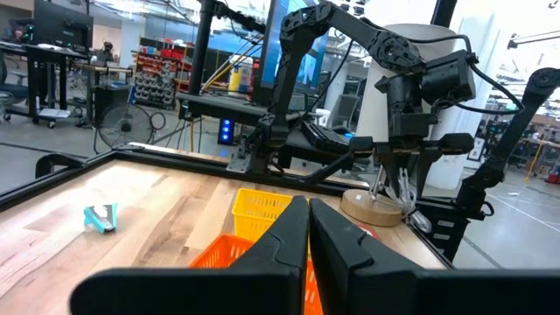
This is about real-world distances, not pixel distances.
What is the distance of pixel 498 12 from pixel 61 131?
552.6 centimetres

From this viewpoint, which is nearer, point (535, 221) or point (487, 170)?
point (487, 170)

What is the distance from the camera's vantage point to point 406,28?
1.790 feet

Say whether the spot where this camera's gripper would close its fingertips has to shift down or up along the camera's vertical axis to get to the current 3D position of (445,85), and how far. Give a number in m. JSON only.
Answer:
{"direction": "up", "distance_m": 0.135}

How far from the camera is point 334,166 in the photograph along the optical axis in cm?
74.1

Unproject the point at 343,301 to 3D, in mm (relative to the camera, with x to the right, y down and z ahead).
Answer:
(14, 32, 65)

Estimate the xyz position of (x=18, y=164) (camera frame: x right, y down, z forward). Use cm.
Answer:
(-231.5, 3.3, 246.0)

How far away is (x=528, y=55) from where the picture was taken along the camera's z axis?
4052 millimetres

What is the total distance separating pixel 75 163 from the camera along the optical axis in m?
0.584

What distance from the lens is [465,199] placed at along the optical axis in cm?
78.9

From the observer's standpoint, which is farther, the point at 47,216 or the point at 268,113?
the point at 268,113

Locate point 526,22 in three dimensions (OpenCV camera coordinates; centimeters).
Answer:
(331.4, -187.7, 382.1)

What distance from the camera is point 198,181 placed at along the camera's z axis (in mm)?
685

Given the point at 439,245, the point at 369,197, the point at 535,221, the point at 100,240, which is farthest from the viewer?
the point at 535,221

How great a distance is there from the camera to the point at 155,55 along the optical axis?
4.053 m

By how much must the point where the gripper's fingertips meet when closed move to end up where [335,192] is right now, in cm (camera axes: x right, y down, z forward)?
(13.2, 6.8, 65.1)

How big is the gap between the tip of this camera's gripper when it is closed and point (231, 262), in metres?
0.284

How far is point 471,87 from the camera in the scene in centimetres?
42.8

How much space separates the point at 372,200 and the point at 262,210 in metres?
0.285

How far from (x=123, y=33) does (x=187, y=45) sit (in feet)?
3.342

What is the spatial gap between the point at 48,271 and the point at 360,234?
0.407m

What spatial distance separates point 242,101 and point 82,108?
366.9 centimetres

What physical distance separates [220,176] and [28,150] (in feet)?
10.175

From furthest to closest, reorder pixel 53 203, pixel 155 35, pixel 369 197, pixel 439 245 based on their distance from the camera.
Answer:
pixel 155 35, pixel 439 245, pixel 369 197, pixel 53 203

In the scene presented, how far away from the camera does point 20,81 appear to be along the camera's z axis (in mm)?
3656

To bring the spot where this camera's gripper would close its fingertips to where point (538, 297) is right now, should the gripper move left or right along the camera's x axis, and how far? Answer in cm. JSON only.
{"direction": "right", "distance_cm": 2.2}

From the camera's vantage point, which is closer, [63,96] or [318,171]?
[318,171]
